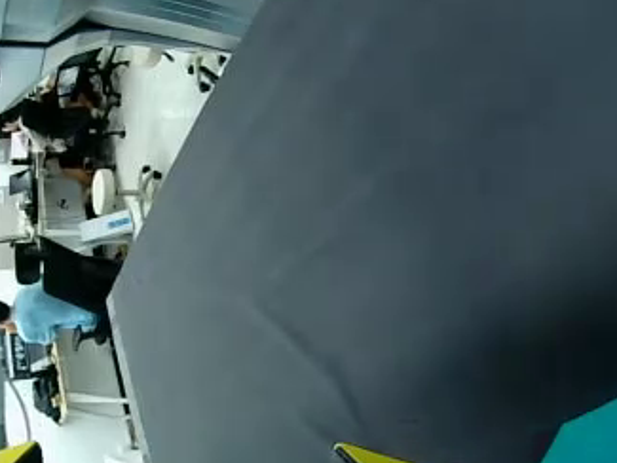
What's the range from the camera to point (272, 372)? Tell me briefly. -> The distance from the camera to point (272, 372) is 55.2 cm.
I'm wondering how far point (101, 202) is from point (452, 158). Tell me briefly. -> The estimated distance from point (101, 202) to point (452, 158) is 255.4 cm.
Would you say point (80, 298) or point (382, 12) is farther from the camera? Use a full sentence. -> Depth comparison of point (80, 298) and point (382, 12): the farther is point (80, 298).
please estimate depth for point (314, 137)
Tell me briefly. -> The scene depth at point (314, 137) is 50.6 cm.
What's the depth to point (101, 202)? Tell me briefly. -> The distance between the lens and point (101, 202) is 243.0 cm.
